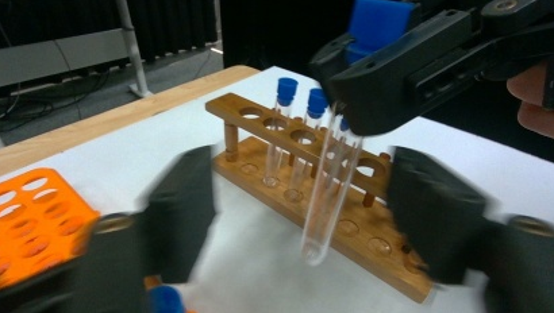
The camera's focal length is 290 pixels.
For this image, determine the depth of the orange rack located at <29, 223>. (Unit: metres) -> 0.210
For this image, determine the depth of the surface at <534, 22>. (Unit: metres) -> 0.076
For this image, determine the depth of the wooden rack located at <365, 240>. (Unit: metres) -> 0.252
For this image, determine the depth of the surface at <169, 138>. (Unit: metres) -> 0.383
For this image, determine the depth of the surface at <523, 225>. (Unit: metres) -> 0.063
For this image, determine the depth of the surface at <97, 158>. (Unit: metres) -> 0.343
